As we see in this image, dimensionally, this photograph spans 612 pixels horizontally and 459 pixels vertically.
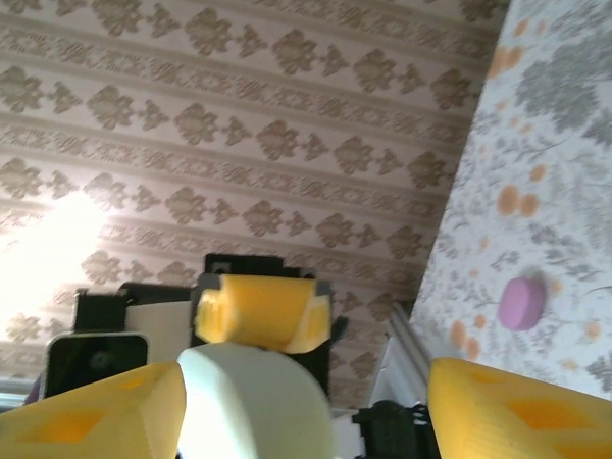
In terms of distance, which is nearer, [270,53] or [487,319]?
[487,319]

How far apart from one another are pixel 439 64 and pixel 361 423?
0.562 metres

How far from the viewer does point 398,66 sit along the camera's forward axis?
65.5 centimetres

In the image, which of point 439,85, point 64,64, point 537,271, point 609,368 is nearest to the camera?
point 609,368

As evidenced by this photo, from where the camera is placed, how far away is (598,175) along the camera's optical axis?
0.386 m

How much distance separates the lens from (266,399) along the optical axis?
10.3 cm

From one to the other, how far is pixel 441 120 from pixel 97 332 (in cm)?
65.4

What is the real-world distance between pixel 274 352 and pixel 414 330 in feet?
2.082

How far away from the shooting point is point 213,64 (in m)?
0.623

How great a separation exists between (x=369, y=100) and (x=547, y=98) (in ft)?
0.901

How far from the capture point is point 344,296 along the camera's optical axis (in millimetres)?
785

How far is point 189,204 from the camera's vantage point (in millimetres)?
692

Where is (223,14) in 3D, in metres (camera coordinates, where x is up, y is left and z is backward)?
(0.329, 0.126, -0.602)

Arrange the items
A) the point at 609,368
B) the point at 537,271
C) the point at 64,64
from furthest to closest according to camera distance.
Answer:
the point at 64,64 > the point at 537,271 > the point at 609,368

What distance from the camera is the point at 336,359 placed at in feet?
2.728

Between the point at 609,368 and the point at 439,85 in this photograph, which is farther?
the point at 439,85

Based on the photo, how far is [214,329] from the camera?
0.467 ft

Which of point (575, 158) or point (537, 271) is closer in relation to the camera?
point (575, 158)

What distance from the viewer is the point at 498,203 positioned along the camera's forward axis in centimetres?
53.2

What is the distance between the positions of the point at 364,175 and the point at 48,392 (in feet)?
2.000

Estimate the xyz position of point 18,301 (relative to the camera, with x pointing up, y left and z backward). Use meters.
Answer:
(-0.131, 0.524, -0.714)

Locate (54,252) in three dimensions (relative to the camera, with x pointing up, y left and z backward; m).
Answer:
(-0.040, 0.444, -0.692)

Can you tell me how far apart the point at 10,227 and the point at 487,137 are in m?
0.786
